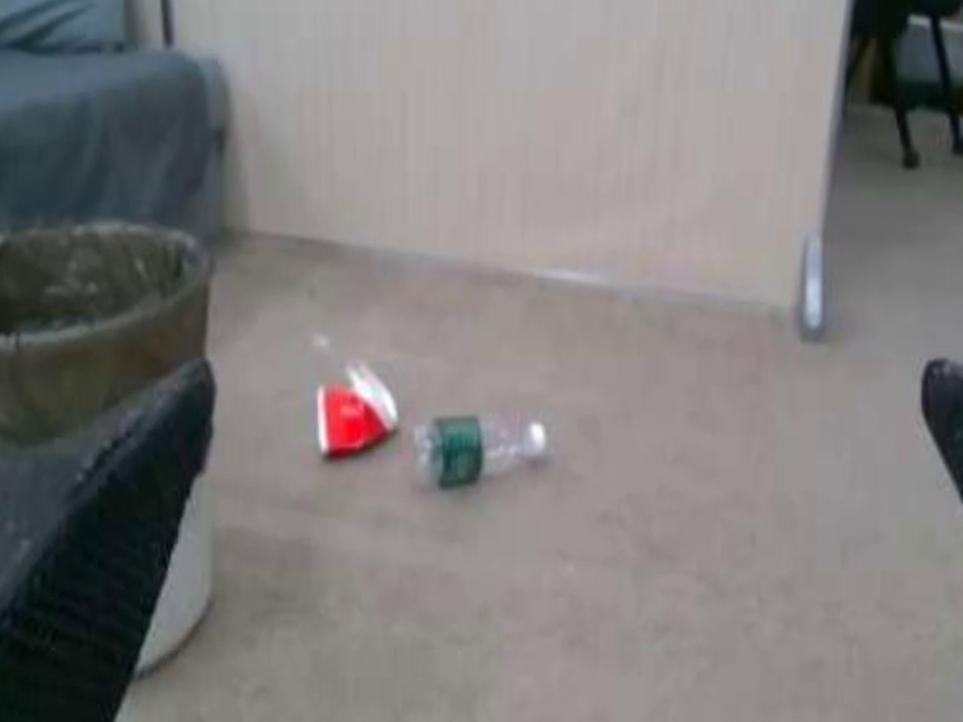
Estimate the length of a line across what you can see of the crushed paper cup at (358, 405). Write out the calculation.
Actual size ≈ 9.6 cm
Opposite edges: (319, 425), (389, 390)
Apparent size = √((389 - 319)² + (425 - 390)²) = 78 px
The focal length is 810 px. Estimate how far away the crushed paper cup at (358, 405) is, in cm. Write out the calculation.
Depth = focal length × actual size / apparent size = 810 × 9.6 / 78 = 99.7 cm
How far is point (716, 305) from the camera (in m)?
1.521
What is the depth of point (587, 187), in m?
1.561
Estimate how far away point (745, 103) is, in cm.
144.6
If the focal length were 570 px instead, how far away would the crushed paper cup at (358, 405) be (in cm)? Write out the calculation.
Depth = focal length × actual size / apparent size = 570 × 9.6 / 78 = 70.2 cm
